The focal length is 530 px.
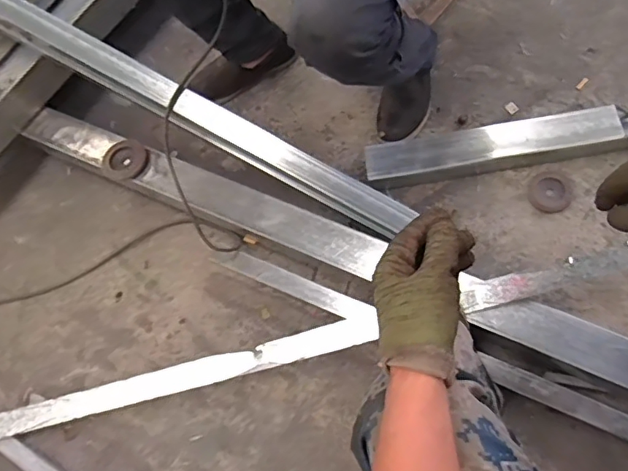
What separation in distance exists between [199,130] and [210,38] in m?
0.209

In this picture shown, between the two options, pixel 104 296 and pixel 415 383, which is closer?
pixel 415 383

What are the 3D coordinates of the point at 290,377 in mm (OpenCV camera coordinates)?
(-37, 257, 980)

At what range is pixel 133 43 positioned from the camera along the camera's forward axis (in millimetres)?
1319

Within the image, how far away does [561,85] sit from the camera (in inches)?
40.83

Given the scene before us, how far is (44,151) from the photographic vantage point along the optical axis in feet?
4.278

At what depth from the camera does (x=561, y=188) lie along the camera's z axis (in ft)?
3.153

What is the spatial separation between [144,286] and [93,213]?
21.0cm

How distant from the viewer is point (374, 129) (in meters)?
1.101

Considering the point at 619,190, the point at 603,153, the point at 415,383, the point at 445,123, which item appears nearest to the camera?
the point at 415,383

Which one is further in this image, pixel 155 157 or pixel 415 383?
pixel 155 157

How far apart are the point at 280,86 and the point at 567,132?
0.633m

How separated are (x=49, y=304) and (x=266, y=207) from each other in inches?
19.13

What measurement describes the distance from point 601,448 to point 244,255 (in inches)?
28.41

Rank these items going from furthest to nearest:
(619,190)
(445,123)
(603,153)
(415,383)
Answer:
(445,123) → (603,153) → (619,190) → (415,383)

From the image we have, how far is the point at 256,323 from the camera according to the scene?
1.045 meters

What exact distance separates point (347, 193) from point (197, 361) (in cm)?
41.8

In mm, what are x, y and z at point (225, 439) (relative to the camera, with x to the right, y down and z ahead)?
(-149, 362, 975)

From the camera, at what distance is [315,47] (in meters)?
0.717

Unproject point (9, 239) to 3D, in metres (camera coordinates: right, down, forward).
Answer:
(-0.618, 0.008, 1.248)

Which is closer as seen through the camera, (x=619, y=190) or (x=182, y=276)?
(x=619, y=190)

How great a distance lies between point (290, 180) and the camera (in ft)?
3.227

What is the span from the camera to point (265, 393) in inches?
38.72
